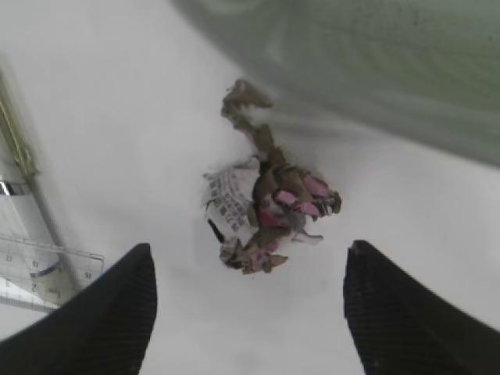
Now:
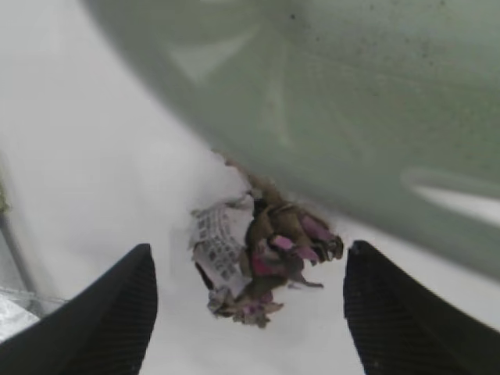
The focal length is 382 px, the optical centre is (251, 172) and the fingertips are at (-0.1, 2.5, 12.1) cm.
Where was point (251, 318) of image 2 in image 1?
[258, 263]
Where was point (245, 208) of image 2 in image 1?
[252, 168]
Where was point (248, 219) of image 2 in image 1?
[254, 176]
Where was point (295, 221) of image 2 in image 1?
[297, 179]
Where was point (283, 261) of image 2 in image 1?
[287, 215]
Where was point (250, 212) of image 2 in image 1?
[256, 170]
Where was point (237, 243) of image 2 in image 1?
[245, 199]
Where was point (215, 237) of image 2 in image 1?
[225, 194]
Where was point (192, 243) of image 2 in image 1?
[205, 201]
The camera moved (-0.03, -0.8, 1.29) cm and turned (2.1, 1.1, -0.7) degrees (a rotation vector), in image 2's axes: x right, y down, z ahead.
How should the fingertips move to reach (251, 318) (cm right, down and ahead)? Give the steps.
Same point in image 1: (258, 263)
Lens distortion: small
Corrected for the turn = (258, 263) rotated by (-2.1, -1.1, 0.7) degrees = (249, 278)
Parallax in y = 278 − 318 = -40 px
Pixels from centre = 278 − 172 = 106 px
Depth = (focal length × move down − pixels from centre × move ahead) / parallax = (382 × (-0.8) − 106 × 1.29) / (-40) = (-305.6 − 136.74) / (-40) = -442.34 / (-40) = 11.1 cm
Right of the camera = (x − centre x) × depth / focal length = (251 − 251) × 11.1 / 382 = 0.0 cm
Down from the camera = (y − centre y) × depth / focal length = (318 − 172) × 11.1 / 382 = 4.2 cm
From the fingertips = (right, down, depth) − fingertips = (0.0, 4.2, 11.1) − (-0.1, 2.5, 12.1) = (0.1, 1.7, -1.0) cm
If I closed now, would that point be between the fingertips? maybe
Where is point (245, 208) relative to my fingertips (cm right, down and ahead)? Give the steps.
Same point in image 1: (252, 168)
Lens distortion: small
Corrected for the turn = (252, 168) rotated by (-2.1, -1.1, 0.7) degrees = (245, 182)
Parallax in y = 182 − 208 = -26 px
Pixels from centre = 182 − 172 = 10 px
Depth = (focal length × move down − pixels from centre × move ahead) / parallax = (382 × (-0.8) − 10 × 1.29) / (-26) = (-305.6 − 12.9) / (-26) = -318.5 / (-26) = 12.2 cm
Right of the camera = (x − centre x) × depth / focal length = (245 − 251) × 12.2 / 382 = -0.2 cm
Down from the camera = (y − centre y) × depth / focal length = (208 − 172) × 12.2 / 382 = 1.1 cm
From the fingertips = (right, down, depth) − fingertips = (-0.2, 1.1, 12.2) − (-0.1, 2.5, 12.1) = (-0.1, -1.4, 0.1) cm
If I closed now, would that point be between the fingertips? maybe
